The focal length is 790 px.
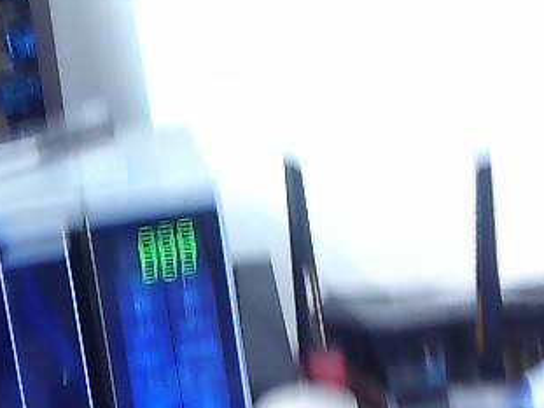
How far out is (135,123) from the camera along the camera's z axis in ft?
3.49

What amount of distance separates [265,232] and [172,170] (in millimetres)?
413

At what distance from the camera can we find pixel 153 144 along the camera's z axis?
2.073ft

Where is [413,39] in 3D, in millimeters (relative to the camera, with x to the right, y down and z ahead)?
(157, -183, 891)

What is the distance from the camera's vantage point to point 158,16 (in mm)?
846

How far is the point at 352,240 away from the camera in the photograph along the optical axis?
942 mm

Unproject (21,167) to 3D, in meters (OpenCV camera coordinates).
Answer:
(-0.193, -0.028, 0.599)

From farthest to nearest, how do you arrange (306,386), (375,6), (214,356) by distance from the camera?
1. (375,6)
2. (306,386)
3. (214,356)

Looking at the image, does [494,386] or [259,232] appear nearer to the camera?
[494,386]

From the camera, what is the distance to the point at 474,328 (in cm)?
67.7

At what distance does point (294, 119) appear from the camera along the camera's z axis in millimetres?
896

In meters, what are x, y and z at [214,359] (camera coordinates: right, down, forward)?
(-0.034, 0.090, 0.472)

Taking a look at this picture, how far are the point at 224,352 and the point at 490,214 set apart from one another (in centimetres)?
26.2

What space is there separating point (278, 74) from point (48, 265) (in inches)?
20.20

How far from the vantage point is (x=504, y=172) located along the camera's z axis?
944mm

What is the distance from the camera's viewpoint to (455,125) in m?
0.92

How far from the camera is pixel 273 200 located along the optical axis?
3.005 feet

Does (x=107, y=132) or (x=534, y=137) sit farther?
(x=534, y=137)

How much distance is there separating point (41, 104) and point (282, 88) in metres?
0.28

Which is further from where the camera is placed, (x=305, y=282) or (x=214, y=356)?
(x=305, y=282)

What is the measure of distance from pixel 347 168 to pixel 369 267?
4.77 inches

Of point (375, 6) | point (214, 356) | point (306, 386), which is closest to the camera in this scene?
point (214, 356)

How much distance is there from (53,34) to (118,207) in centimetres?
54.4
